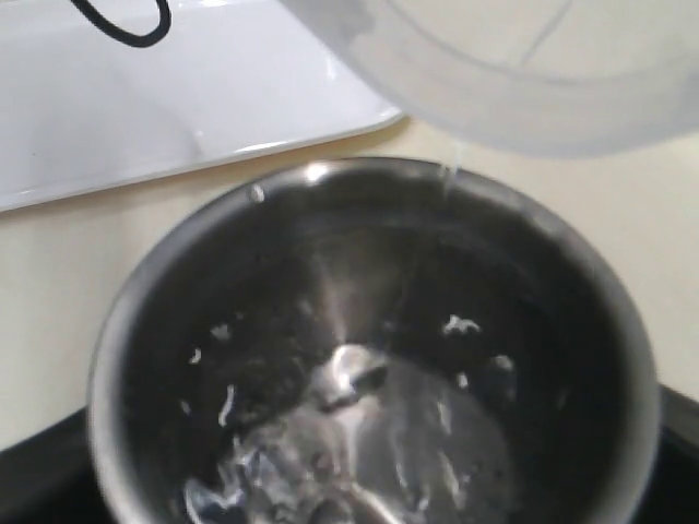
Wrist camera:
Query: In this picture, how far from the camera is the point at (31,83)?
Result: Close to 10.5 inches.
Query: In this picture, how far from the camera is the point at (210,111)?
Result: Close to 9.7 inches.
Query: In this picture, how far from the camera is the point at (51,219)?
Result: Close to 7.9 inches.
Query: In this picture, how far from the camera is the point at (670,146)?
Result: Close to 8.7 inches.
Query: In this picture, how far from the camera is the point at (246,71)?
Result: Close to 10.6 inches.
Query: In this picture, how far from the camera is the point at (422,134)?
Result: Close to 9.1 inches.
Query: Measure the point at (246,71) to the point at (422,134), straight line.
Result: Around 3.9 inches, point to point.
Query: Depth reading at the point at (659,268)?
Result: That's 7.0 inches.
